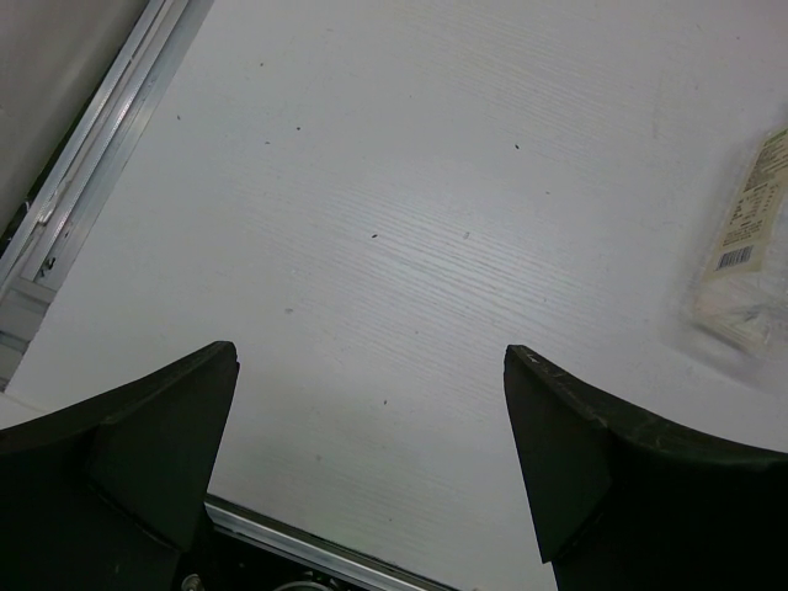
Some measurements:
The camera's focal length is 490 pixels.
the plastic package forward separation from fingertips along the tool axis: 12.6 centimeters
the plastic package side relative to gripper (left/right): Right
